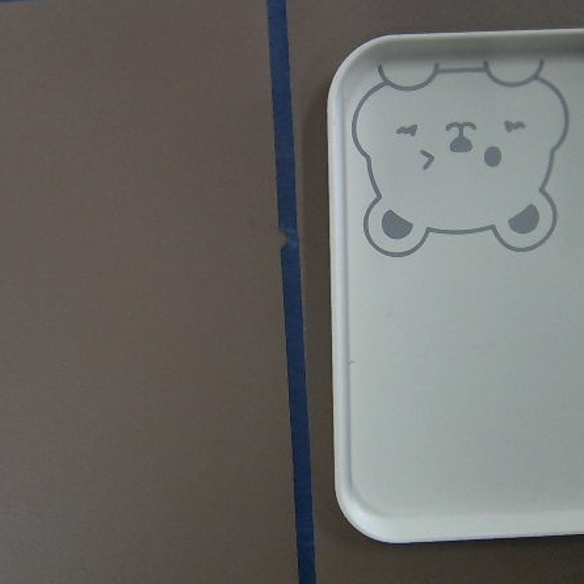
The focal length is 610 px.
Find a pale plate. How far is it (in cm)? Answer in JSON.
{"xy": [479, 378], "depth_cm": 33.4}
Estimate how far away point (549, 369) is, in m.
0.333
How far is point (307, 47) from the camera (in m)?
0.316
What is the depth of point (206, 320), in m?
0.333
